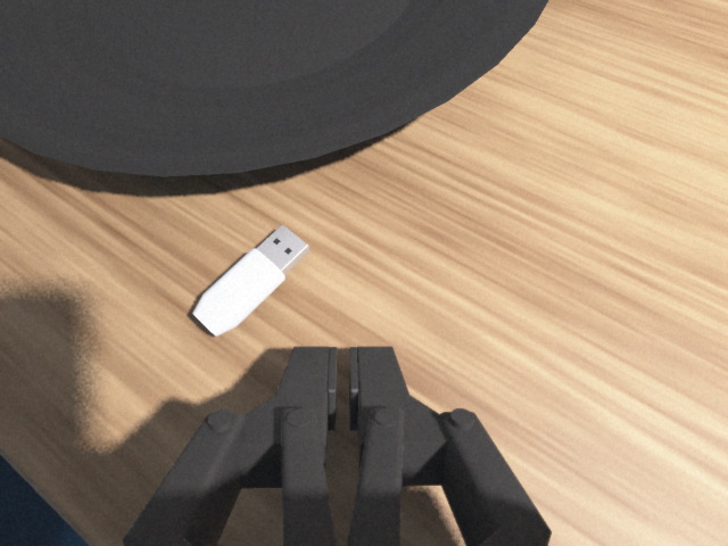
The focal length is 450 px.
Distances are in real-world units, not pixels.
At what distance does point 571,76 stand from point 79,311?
0.636 ft

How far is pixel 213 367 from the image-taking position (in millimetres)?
132

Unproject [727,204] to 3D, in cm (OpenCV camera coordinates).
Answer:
(11.7, -2.2, 14.3)

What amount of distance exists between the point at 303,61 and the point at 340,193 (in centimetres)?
6.3

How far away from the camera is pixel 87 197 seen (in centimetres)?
16.2

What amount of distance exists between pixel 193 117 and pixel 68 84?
55 mm

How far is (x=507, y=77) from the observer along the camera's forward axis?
173mm

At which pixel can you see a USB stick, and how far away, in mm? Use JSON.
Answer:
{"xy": [250, 281], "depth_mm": 133}

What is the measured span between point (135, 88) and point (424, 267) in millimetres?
133

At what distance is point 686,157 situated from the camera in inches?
5.98

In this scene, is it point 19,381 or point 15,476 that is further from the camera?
point 15,476

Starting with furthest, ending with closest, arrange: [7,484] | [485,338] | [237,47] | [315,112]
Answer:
[7,484] → [237,47] → [315,112] → [485,338]

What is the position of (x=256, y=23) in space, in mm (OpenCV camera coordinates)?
(-46, -106, 190)

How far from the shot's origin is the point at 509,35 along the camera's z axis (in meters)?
0.152

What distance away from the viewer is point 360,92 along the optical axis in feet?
0.514

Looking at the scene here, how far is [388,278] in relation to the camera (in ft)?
0.460

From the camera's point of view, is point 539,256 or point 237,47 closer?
point 539,256

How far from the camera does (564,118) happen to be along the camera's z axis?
162 millimetres
